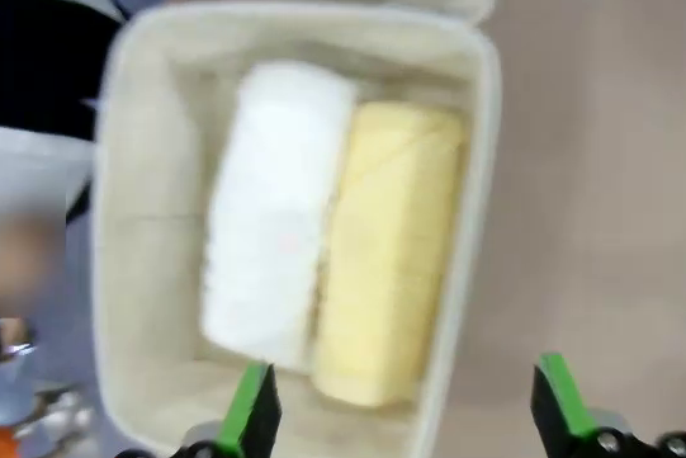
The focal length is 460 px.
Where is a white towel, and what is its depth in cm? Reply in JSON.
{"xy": [275, 215], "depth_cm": 30.0}
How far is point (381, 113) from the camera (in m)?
0.293
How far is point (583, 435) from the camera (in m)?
0.096
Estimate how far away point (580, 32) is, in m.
0.335
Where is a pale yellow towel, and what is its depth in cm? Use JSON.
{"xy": [391, 253], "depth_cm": 29.9}
